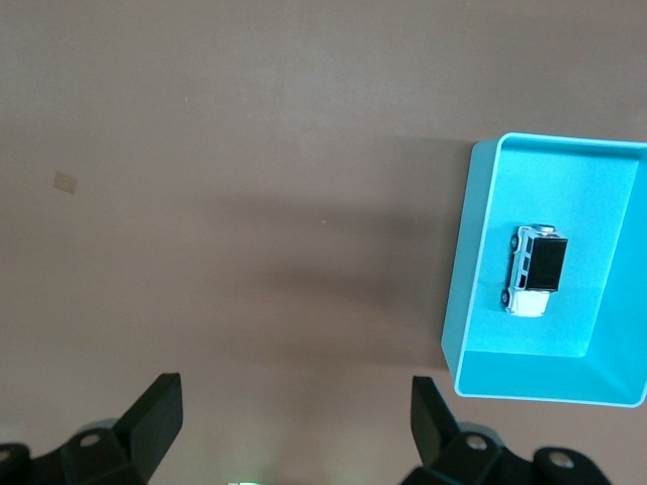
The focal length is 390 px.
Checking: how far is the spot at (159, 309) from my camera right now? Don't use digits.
fifty-seven centimetres
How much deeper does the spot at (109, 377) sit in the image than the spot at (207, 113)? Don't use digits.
ten centimetres
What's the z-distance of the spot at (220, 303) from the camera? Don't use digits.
fifty-seven centimetres
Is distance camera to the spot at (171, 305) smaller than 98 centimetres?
yes
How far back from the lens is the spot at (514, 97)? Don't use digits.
fifty centimetres
